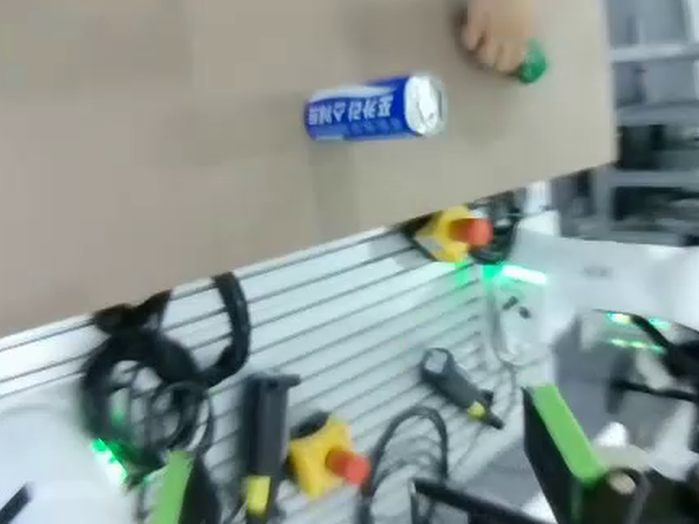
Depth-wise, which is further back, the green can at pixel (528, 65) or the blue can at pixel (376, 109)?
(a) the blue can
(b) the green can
b

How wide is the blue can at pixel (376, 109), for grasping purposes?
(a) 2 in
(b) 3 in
a

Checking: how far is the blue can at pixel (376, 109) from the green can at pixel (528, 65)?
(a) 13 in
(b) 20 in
a

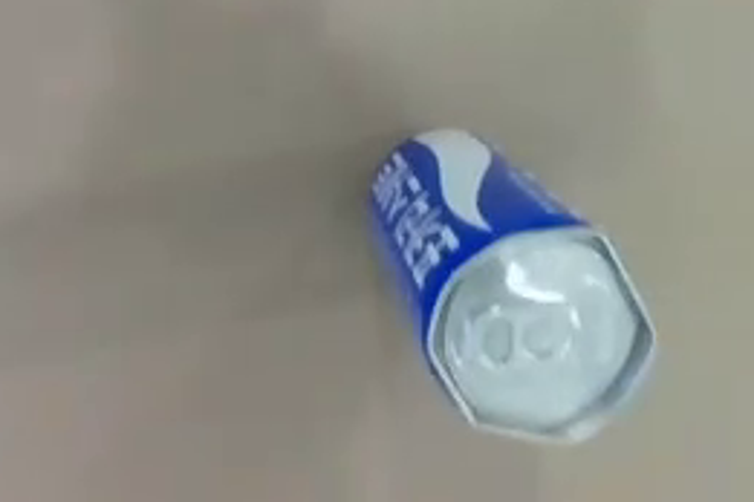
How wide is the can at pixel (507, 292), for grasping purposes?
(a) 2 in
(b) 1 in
a

